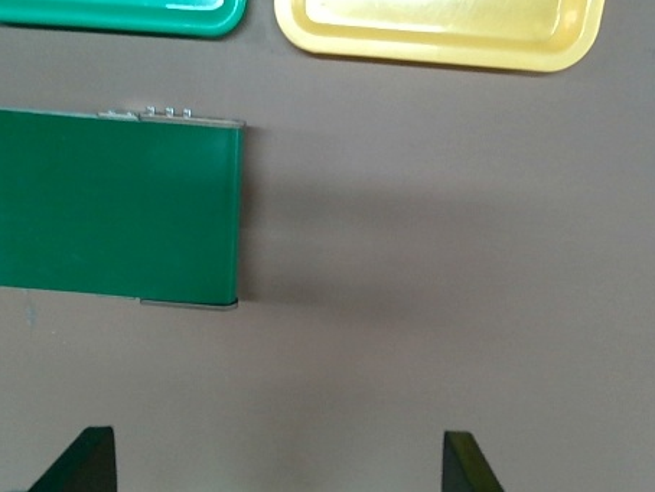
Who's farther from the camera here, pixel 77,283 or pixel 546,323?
Pixel 546,323

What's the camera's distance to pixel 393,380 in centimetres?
57.6 centimeters

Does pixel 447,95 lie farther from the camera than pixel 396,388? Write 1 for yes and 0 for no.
0

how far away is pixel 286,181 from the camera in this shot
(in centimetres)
51.7 centimeters

